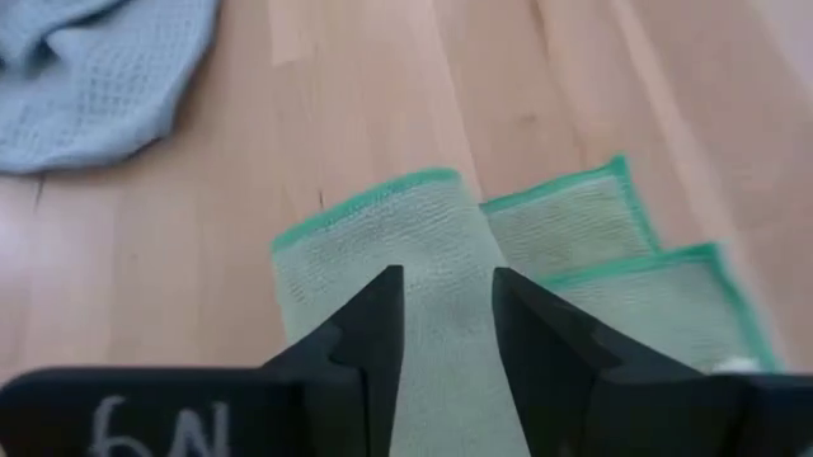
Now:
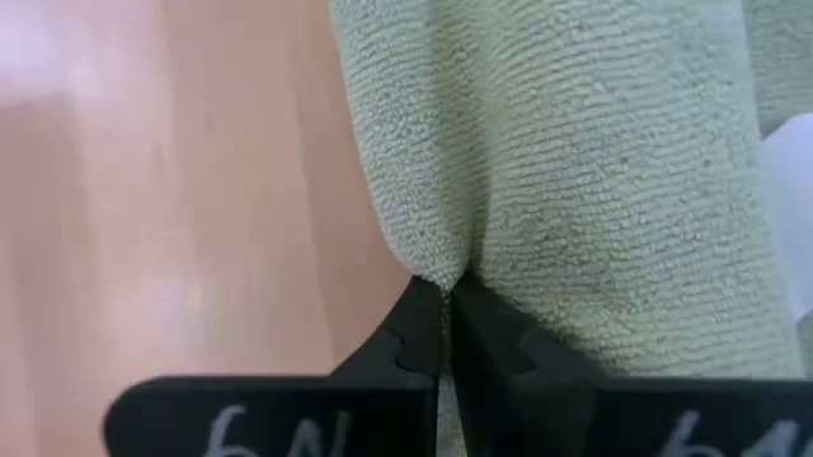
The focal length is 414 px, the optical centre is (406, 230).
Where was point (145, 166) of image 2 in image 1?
out of view
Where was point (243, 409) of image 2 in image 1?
on the gripper
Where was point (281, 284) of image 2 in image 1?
out of view
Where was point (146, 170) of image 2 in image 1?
out of view
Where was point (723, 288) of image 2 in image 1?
out of view
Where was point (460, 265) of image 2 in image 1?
moved
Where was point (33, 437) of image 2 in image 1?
out of view
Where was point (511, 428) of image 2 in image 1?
on the gripper
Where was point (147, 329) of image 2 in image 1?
out of view
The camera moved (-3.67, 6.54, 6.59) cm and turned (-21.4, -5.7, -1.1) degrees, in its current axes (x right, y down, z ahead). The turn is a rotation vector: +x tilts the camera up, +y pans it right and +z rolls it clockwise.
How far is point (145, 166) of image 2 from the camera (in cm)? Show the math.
Match in image 1: out of view, so can't triangulate
Depth ≈ 15.0 cm
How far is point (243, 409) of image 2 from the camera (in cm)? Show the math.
Match in image 1: it moves with the camera, so can't triangulate
Depth ≈ 3.5 cm
